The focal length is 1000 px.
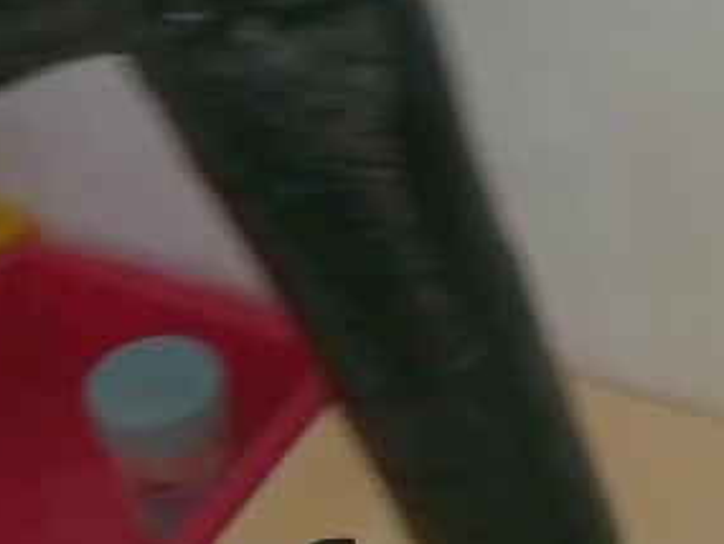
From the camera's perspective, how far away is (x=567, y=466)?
0.20 metres

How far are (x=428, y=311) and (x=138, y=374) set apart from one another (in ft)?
0.79

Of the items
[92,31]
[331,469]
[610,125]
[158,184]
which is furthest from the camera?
[158,184]

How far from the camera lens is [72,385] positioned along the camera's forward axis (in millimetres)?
507

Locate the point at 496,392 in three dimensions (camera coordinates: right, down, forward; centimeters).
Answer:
(2.5, 2.2, 18.3)

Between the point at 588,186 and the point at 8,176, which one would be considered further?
the point at 8,176

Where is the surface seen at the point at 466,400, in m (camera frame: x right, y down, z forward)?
(0.019, 0.023, 0.181)

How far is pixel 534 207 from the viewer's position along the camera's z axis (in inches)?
15.10

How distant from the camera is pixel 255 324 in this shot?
0.44 m

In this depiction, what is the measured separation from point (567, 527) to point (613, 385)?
218 millimetres

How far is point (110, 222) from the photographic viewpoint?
50.2cm

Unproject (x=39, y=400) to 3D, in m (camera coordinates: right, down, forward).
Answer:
(-0.151, 0.062, 0.501)

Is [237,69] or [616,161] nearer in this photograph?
[237,69]

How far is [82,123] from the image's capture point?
475 millimetres

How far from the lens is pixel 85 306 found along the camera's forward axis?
488mm

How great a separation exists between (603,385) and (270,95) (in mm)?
291

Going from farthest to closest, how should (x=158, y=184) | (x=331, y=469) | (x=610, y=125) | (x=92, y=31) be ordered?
1. (x=158, y=184)
2. (x=331, y=469)
3. (x=610, y=125)
4. (x=92, y=31)

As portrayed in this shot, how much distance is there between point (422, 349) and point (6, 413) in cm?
36.9

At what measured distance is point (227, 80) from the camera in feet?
0.50

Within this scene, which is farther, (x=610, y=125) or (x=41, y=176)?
(x=41, y=176)

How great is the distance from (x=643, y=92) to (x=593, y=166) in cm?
3.7

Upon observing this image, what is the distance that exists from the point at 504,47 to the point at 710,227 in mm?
96

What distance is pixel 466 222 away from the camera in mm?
172
